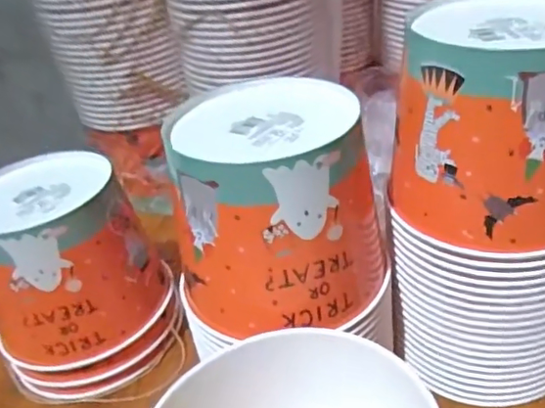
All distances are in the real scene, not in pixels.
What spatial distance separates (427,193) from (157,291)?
27.7cm

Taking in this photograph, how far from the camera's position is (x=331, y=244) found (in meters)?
0.35

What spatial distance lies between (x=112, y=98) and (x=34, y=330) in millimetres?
296

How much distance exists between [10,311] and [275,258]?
0.845ft

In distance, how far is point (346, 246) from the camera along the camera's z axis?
14.25 inches

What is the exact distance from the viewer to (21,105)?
121.7 centimetres

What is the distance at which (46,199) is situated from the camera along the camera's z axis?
1.599 feet

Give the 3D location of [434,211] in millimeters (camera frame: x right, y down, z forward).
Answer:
(111, 5, 371)

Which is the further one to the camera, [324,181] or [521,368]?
[521,368]

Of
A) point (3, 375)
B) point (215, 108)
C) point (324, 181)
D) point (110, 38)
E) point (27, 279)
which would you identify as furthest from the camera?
point (110, 38)

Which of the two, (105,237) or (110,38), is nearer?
(105,237)

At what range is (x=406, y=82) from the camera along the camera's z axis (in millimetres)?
366

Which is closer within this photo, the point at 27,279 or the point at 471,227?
the point at 471,227

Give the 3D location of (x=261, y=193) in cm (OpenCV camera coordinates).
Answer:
(-0.6, -0.6, 32.5)

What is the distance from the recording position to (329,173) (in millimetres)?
334

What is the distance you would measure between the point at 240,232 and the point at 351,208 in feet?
0.24

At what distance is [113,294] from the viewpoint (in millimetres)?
489

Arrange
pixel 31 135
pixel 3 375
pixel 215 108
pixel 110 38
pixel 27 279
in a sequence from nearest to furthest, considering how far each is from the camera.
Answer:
pixel 215 108
pixel 27 279
pixel 3 375
pixel 110 38
pixel 31 135

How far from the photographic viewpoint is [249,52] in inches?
22.46

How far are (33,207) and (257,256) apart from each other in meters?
0.23

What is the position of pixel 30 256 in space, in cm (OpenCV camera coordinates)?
(-18.5, 4.1, 44.0)

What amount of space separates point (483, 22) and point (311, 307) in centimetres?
22.6

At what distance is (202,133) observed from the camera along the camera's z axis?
1.231 ft
